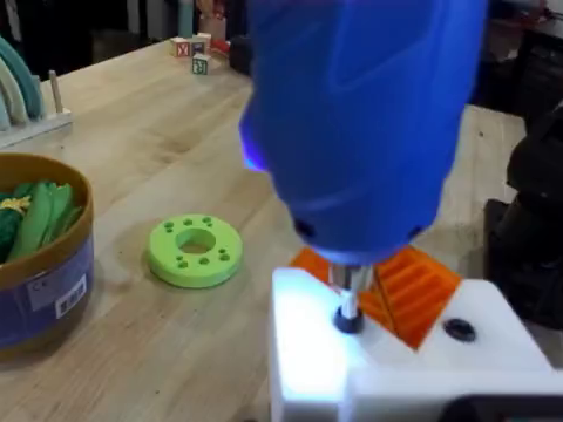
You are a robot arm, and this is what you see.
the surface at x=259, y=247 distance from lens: 43 cm
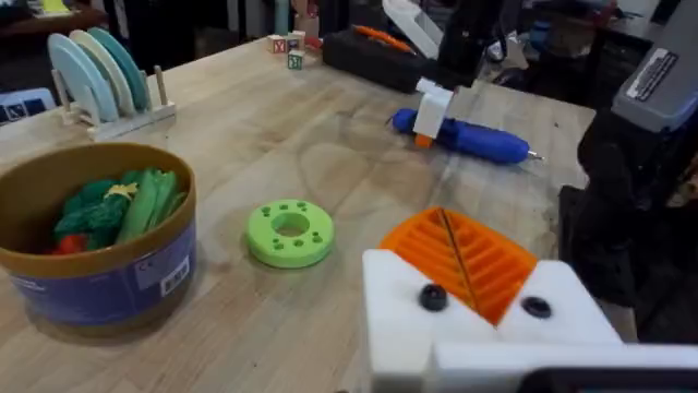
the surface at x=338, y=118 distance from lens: 66 cm
